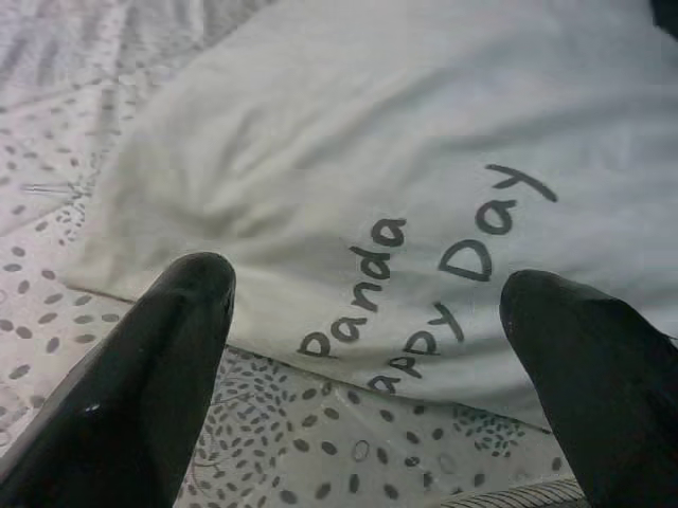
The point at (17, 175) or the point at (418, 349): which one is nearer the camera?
the point at (418, 349)

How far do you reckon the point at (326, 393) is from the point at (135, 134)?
0.17 m

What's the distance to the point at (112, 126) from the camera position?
0.32 m

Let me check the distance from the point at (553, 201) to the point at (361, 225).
0.09 m

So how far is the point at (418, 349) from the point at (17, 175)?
0.27 m

